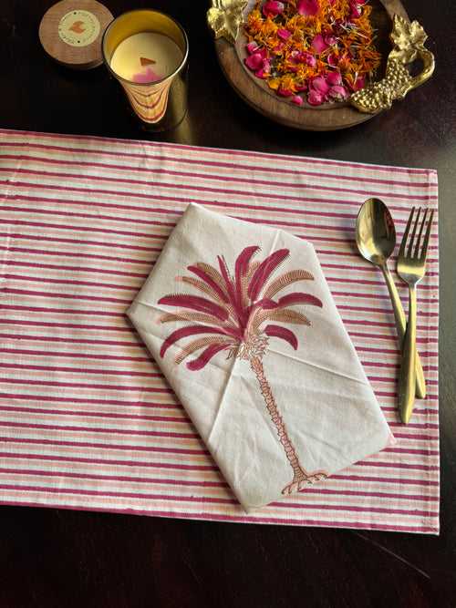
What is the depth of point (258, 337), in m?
0.506
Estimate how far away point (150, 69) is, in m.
0.521
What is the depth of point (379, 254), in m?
0.553
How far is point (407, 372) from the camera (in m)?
0.551
